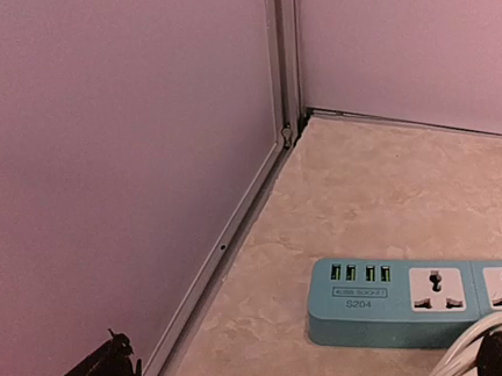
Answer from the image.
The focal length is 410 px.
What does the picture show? A teal power strip with USB ports and white sockets lies on a beige marbled surface beside pale panels, with white cables at the lower right.
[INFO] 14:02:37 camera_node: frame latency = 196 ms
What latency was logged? The logged frame latency was 196 ms.
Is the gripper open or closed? The gripper looks open, with its dark tips far apart at the bottom corners.
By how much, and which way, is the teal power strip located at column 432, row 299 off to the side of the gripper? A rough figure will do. 8 centimeters right
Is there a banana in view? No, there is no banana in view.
